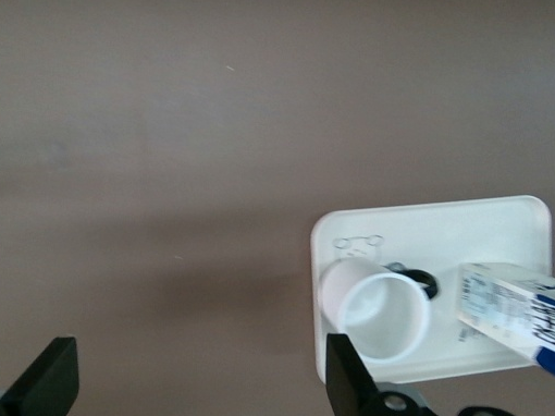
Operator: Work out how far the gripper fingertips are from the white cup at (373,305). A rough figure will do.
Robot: I'd put it at 40 centimetres.
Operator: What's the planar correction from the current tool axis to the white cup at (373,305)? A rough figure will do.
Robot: Move 18 centimetres right and 11 centimetres down.
